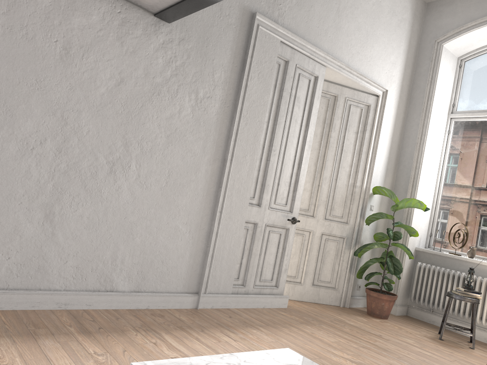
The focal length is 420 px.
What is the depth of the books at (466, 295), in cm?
480.6
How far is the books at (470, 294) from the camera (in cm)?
480.0
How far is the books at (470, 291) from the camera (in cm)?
480.0
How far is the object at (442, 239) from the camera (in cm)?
563.6
